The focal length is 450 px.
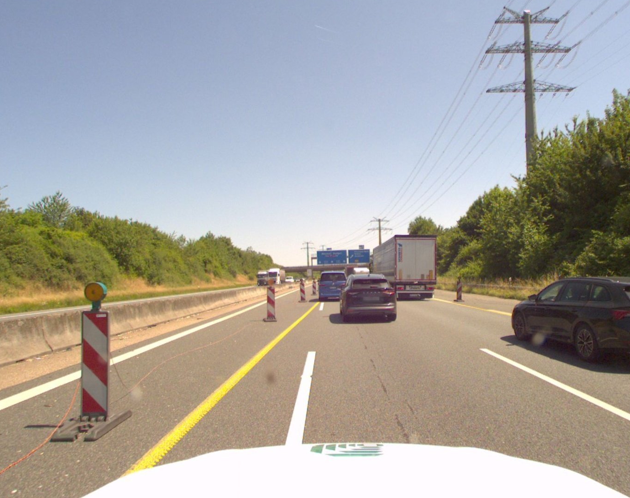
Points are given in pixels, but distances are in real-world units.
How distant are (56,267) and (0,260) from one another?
784 cm

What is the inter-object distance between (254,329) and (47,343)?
5.34 metres

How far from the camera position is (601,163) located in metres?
28.8

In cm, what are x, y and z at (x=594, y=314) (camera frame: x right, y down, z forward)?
(472, 110, 720)

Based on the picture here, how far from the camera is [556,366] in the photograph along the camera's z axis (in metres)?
7.00

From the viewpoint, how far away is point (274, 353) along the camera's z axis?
8.94m

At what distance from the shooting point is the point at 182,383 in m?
6.58

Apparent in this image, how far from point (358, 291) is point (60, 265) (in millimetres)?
43631

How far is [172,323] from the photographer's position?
16278 millimetres

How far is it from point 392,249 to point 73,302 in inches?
1163

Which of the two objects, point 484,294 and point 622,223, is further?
point 484,294

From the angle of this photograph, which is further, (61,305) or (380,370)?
(61,305)

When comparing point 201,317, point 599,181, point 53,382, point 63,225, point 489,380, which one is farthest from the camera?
point 63,225

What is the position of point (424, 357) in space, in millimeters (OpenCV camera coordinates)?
(2068, 2001, 8133)

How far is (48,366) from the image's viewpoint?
8174mm

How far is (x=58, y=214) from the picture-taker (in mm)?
65074

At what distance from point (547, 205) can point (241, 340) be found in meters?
30.9

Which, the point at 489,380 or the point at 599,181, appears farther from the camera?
the point at 599,181

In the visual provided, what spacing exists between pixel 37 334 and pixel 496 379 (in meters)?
9.01

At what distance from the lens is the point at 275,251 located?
53.4 feet

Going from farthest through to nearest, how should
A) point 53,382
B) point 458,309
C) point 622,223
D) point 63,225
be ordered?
1. point 63,225
2. point 622,223
3. point 458,309
4. point 53,382

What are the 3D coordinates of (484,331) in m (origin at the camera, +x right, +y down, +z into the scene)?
(4.57, 2.19, 11.59)

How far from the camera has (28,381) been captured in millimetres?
6854
